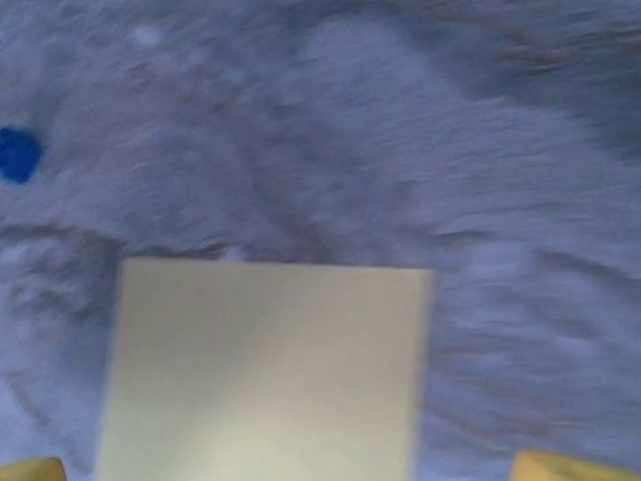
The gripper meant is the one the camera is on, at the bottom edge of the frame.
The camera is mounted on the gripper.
[INFO] TCP lateral offset to the sheet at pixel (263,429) (centimetres): left by 1.0
[INFO] distance from fingertips to the small blue block (centimetres): 38.5
